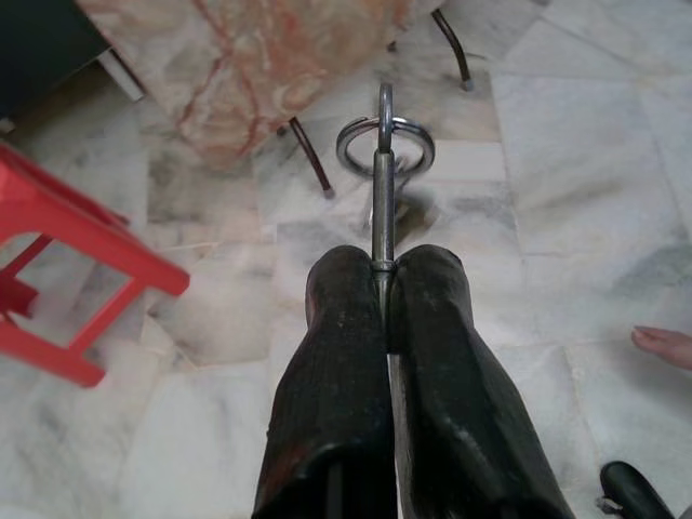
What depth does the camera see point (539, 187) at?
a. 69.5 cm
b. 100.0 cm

b

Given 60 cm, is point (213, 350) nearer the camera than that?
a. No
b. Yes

a

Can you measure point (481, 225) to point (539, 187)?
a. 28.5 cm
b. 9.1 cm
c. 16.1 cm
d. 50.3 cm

c

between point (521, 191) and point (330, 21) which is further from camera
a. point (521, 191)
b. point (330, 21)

a

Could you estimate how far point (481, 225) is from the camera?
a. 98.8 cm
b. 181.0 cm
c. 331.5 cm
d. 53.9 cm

a

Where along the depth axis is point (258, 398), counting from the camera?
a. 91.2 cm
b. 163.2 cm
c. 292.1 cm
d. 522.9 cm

a

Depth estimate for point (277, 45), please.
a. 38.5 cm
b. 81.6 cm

b

